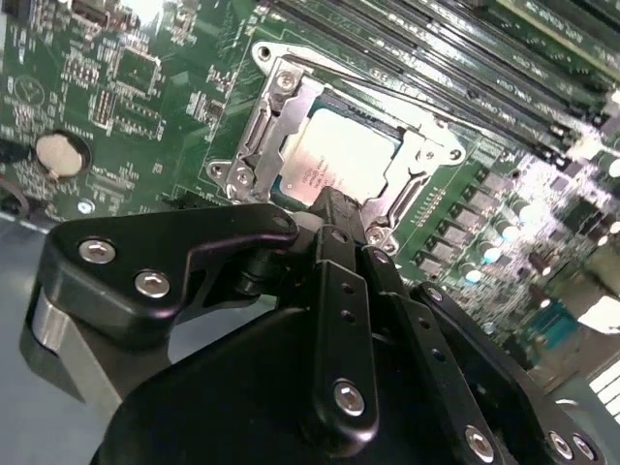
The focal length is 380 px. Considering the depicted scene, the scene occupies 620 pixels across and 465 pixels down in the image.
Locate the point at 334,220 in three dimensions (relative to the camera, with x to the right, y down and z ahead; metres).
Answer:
(0.009, -0.004, 0.139)

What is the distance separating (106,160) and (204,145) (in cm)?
4.9

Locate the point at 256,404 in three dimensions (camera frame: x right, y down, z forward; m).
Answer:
(-0.009, 0.028, 0.062)

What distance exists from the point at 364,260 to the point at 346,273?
0.094 feet

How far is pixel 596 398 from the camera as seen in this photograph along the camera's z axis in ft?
0.625

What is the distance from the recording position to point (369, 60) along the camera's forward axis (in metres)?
0.156

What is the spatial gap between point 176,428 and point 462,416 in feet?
0.163

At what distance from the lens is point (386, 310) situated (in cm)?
10.1

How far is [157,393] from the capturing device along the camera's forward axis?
57 millimetres

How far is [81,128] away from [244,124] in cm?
7.5

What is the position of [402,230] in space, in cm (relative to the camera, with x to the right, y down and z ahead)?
(4.8, 0.0, 19.7)

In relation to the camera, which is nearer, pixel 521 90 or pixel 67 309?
pixel 67 309

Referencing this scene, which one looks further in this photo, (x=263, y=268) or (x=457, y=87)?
(x=457, y=87)

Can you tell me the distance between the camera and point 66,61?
15.9cm

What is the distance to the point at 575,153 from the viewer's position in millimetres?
159

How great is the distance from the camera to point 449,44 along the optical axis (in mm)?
152

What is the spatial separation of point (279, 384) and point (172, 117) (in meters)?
0.140

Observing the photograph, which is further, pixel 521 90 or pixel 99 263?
pixel 521 90

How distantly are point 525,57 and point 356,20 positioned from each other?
7.1cm

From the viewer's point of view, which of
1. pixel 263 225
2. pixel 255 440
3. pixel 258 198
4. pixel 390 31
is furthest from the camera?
pixel 258 198

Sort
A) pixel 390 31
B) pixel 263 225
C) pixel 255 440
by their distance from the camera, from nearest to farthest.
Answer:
1. pixel 255 440
2. pixel 263 225
3. pixel 390 31

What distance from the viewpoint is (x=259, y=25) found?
0.152 m

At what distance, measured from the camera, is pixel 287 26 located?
0.151m
